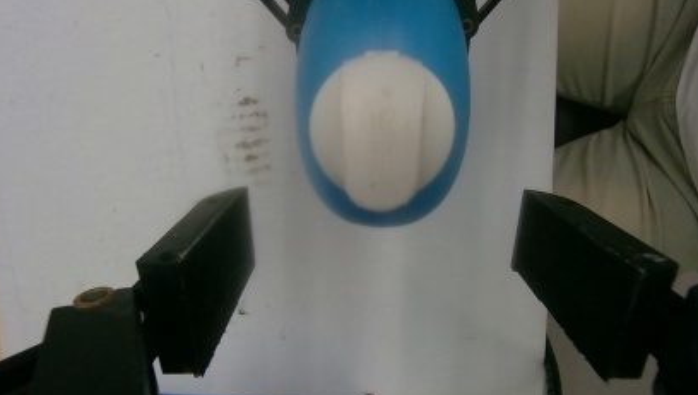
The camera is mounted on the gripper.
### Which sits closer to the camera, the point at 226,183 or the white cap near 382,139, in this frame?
white cap near 382,139

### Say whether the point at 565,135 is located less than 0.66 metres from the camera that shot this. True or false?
true

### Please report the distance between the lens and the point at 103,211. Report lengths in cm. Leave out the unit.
32.1

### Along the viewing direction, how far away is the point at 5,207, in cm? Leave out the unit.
32.9

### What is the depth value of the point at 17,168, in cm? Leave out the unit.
32.3

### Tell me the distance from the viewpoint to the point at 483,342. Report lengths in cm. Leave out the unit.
30.8

